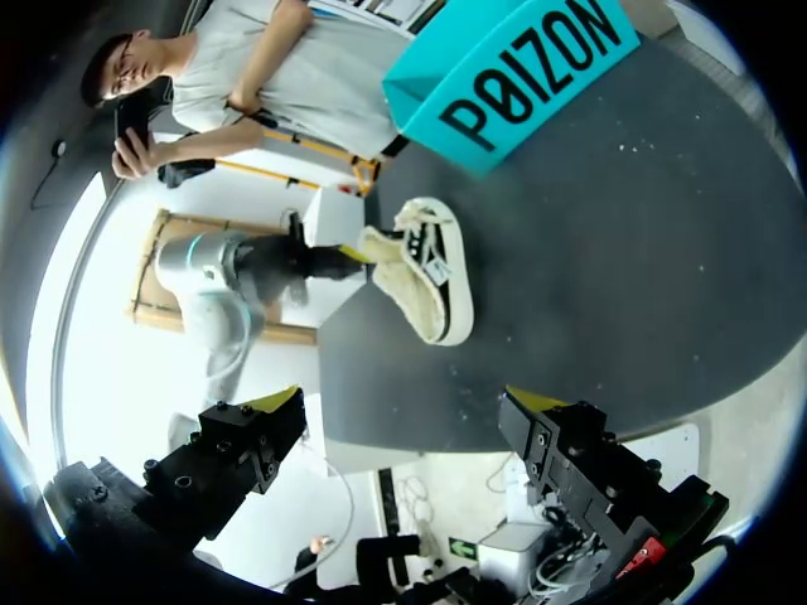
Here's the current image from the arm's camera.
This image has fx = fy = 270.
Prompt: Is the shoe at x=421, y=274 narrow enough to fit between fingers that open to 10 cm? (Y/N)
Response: N

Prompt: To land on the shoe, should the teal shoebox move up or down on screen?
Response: down

